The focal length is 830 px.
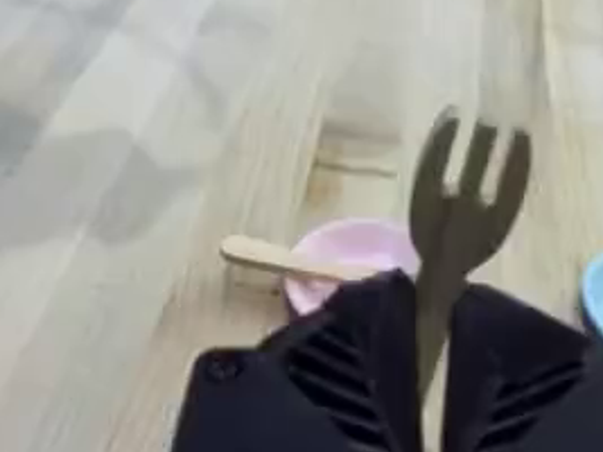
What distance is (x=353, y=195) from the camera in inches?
17.12

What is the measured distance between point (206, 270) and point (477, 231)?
21.0cm

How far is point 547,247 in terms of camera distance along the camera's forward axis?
1.372ft

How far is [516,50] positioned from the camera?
563mm

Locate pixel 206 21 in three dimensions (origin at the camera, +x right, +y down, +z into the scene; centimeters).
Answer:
(-5.8, -13.0, 54.5)

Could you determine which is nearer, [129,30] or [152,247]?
[152,247]

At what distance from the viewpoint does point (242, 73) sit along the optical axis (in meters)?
0.51

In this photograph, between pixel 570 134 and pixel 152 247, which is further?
pixel 570 134

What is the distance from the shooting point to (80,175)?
42.7 centimetres

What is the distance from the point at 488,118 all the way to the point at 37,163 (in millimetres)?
255

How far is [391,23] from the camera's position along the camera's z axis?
57.0cm

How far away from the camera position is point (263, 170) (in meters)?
0.44

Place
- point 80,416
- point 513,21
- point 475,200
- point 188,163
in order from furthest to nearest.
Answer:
point 513,21
point 188,163
point 80,416
point 475,200

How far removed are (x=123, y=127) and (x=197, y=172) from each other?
52mm

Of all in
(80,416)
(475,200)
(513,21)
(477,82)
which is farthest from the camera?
(513,21)

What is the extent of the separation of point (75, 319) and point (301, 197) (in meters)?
0.13

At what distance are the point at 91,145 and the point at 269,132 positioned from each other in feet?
0.30

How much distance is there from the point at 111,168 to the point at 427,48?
0.23 meters

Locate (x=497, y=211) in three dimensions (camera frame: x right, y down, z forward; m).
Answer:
(0.047, -0.004, 0.194)

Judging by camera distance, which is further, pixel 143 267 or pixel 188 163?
pixel 188 163

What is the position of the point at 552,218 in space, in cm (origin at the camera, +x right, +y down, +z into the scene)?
(13.6, -0.5, 43.6)

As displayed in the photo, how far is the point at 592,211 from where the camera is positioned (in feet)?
1.45

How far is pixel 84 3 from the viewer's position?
1.787 ft
